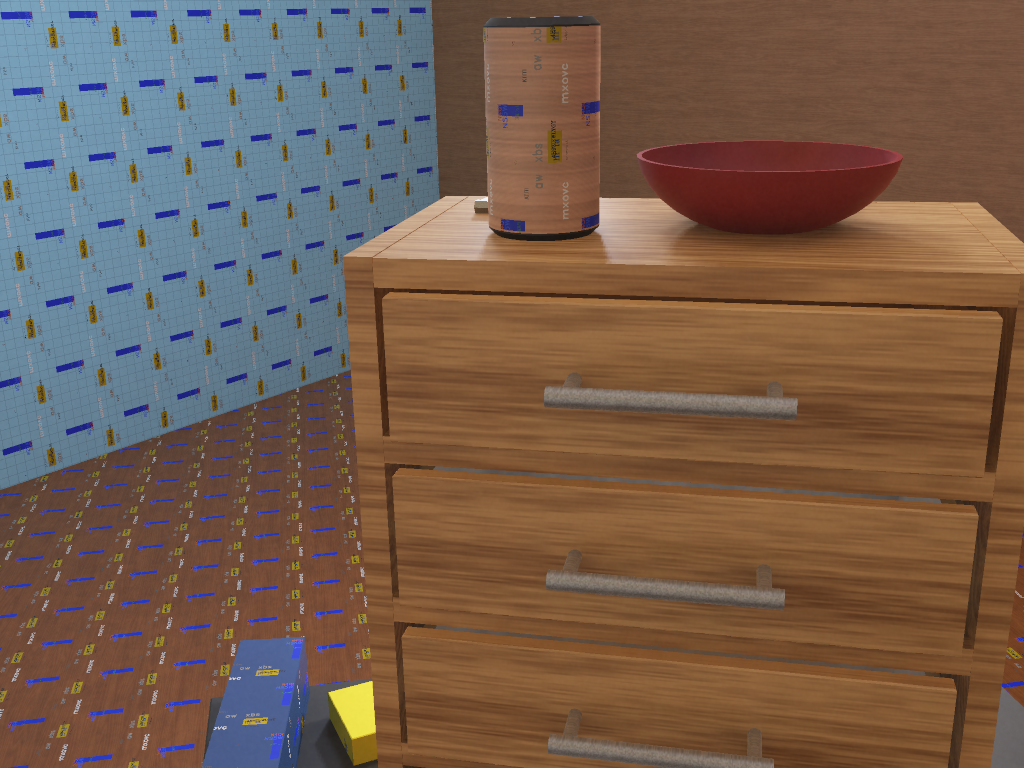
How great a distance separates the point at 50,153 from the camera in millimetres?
3940

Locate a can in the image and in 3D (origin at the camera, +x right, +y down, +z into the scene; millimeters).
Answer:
(543, 126), at (17, -142, 612)

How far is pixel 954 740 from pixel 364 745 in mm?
566

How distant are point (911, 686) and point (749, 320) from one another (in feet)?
0.73

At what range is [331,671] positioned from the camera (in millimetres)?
2857

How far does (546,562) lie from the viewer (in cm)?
62.4

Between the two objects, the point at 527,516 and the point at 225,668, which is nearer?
the point at 527,516

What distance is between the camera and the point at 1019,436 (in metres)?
0.56

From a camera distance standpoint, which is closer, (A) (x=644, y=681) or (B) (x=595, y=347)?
(B) (x=595, y=347)

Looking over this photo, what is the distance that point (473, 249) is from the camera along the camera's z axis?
0.62m

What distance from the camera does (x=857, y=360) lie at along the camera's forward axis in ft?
1.81

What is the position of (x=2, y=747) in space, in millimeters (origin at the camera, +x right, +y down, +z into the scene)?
(-1187, 847, 2583)

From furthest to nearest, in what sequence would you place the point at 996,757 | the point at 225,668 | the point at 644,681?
the point at 225,668
the point at 996,757
the point at 644,681

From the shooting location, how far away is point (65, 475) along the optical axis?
4138mm

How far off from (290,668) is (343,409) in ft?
12.31

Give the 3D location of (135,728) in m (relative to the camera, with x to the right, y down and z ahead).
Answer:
(-0.897, 0.821, 2.643)

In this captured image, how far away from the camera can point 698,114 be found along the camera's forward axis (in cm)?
458.2

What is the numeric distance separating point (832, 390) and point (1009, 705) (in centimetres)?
70.5
